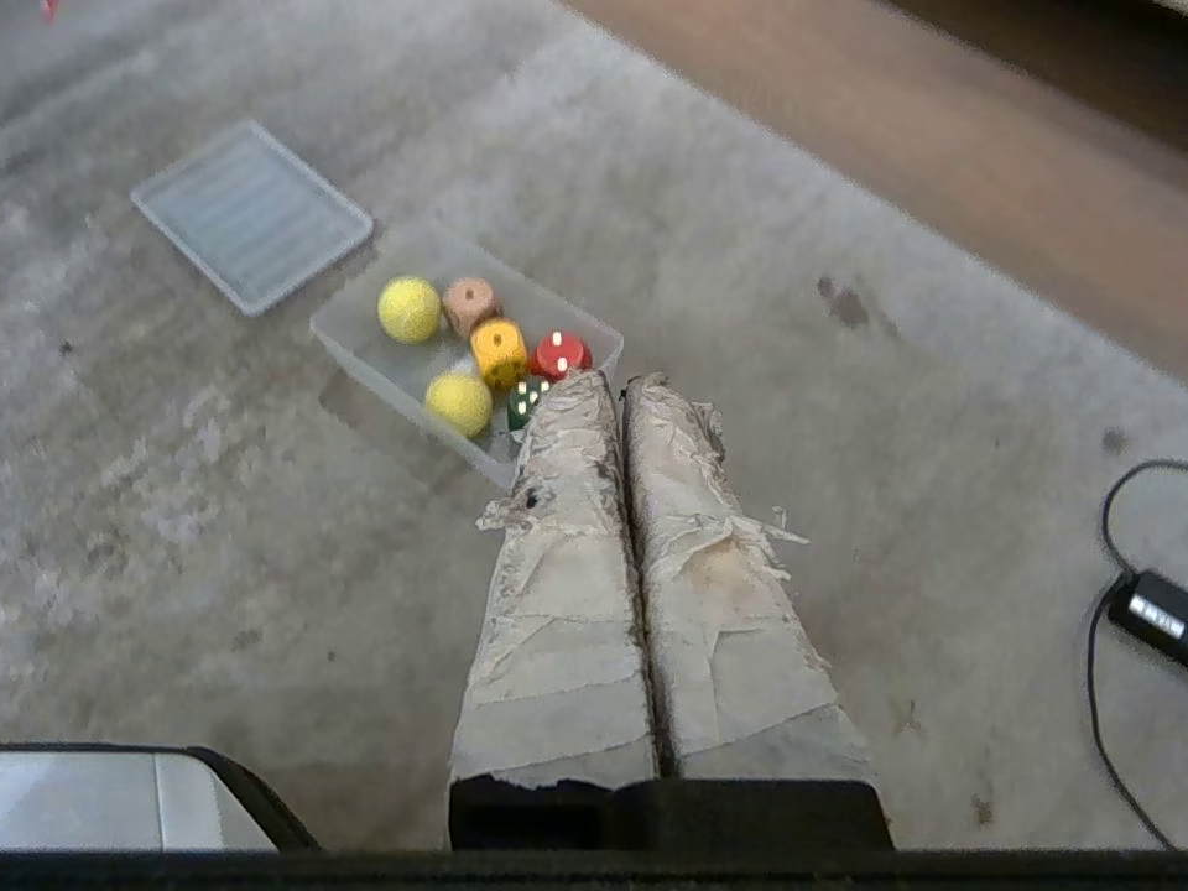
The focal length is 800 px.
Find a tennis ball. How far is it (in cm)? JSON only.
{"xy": [410, 298], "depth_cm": 79.9}
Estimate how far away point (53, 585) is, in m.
0.734
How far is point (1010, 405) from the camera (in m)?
0.780
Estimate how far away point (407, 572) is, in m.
0.725
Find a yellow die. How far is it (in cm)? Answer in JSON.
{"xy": [498, 335], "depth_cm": 77.9}
